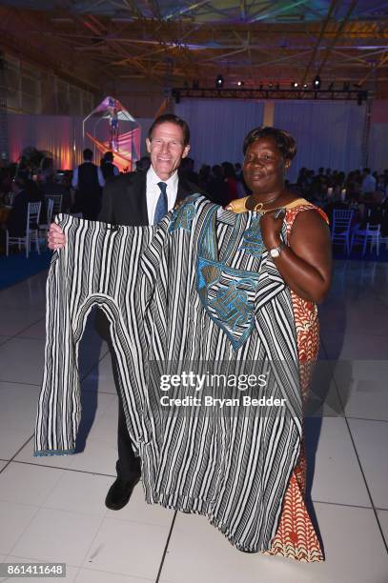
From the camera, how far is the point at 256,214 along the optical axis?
1574 millimetres

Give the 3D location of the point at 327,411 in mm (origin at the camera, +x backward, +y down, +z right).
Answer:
(-2920, 705, 787)

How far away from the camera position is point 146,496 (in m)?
1.81

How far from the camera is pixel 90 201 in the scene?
7875 mm

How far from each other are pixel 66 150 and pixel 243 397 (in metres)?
15.7

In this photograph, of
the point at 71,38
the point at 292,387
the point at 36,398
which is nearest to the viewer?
the point at 292,387

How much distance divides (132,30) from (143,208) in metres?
14.6

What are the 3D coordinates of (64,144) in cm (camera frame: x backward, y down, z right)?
(-1573, -468, -412)

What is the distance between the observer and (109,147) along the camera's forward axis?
606 inches

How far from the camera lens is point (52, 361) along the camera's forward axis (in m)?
1.70

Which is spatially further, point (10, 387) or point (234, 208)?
point (10, 387)

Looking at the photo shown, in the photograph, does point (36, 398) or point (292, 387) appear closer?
point (292, 387)

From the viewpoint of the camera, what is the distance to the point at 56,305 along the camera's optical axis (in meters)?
1.67

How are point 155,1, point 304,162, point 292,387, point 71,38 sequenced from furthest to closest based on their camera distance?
point 304,162 → point 71,38 → point 155,1 → point 292,387

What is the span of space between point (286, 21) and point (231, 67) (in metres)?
5.76

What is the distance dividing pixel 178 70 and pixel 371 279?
14051 mm

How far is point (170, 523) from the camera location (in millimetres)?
1913

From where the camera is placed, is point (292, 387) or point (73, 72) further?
point (73, 72)

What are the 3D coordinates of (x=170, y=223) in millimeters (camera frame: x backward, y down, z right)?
(-1632, -225, -79)

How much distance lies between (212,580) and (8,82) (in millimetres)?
14854

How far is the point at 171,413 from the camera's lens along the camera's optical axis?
170 cm

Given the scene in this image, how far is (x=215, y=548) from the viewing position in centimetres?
179

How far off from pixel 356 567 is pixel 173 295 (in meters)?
1.15
